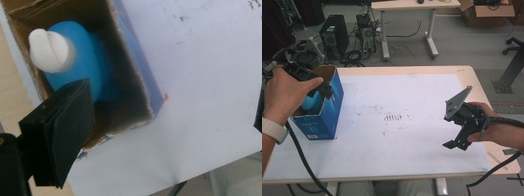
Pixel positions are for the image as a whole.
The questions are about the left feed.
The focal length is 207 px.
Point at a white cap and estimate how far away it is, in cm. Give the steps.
Pixel: (50, 50)
Edge pixels: (51, 31), (51, 72)
Size in the image = 72 - 31 = 41 px
True size ≈ 3.2 cm
Depth = focal length × true size / size in the image = 207 × 3.2 / 41 = 16.2 cm
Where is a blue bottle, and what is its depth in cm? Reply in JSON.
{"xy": [82, 58], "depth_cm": 18.4}
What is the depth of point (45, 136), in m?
0.063
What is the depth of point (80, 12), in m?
0.245
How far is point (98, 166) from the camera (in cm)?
36.1
